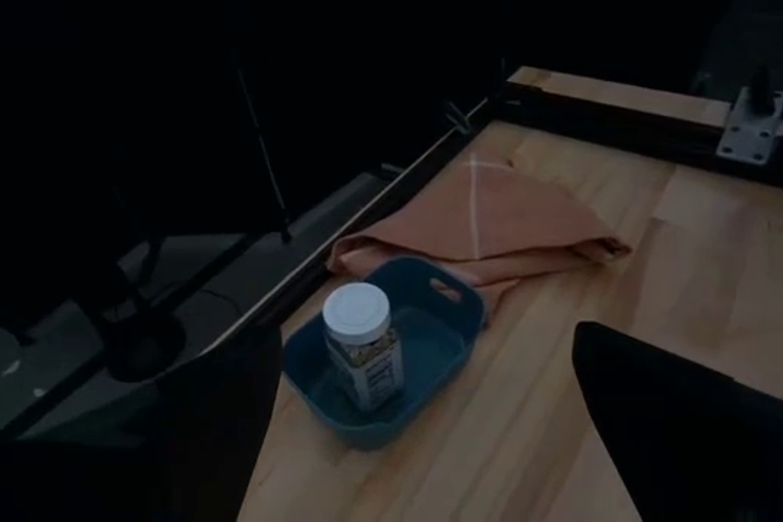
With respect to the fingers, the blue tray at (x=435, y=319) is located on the right.
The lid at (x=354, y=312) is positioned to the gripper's left.
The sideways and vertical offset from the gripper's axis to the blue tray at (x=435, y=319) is 31 mm right and 137 mm down.
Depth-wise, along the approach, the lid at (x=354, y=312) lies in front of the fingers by 186 mm.
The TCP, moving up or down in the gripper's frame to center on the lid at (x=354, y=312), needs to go 80 mm down.
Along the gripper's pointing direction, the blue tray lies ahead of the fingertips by 289 mm.
